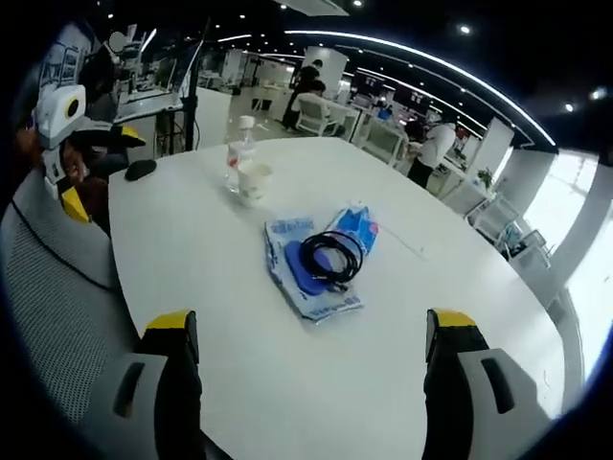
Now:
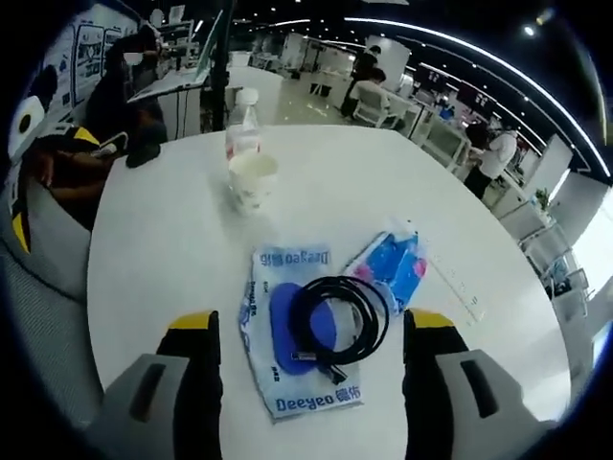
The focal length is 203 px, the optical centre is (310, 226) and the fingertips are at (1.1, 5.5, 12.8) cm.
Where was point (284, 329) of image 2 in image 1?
[300, 267]
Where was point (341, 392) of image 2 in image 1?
[348, 300]
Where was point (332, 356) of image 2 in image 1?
[335, 275]
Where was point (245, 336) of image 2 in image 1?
[276, 275]
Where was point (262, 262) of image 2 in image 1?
[272, 230]
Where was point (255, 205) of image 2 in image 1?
[257, 197]
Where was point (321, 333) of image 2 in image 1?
[323, 264]
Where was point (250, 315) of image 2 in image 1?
[274, 263]
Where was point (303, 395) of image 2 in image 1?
[325, 305]
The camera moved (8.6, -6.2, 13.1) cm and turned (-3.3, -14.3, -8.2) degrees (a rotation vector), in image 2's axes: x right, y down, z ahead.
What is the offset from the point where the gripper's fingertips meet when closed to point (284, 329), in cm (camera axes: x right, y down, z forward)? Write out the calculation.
Same point in image 1: (300, 267)
Lens distortion: too large to triangulate
Estimated depth: about 20.1 cm
Right of the camera: about -2.8 cm
Down from the camera: about 11.3 cm
From the fingertips = (right, down, depth) - fingertips = (-2.8, 11.3, 20.1) - (1.1, 5.5, 12.8) = (-3.9, 5.8, 7.3) cm
If I closed now, would that point be between the fingertips? no
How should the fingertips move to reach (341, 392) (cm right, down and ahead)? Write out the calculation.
Same point in image 1: (348, 300)
Lens distortion: too large to triangulate
Estimated depth: about 15.7 cm
Right of the camera: about 3.3 cm
Down from the camera: about 17.5 cm
From the fingertips = (right, down, depth) - fingertips = (3.3, 17.5, 15.7) - (1.1, 5.5, 12.8) = (2.2, 12.0, 2.9) cm
If I closed now, would that point be between the fingertips? no
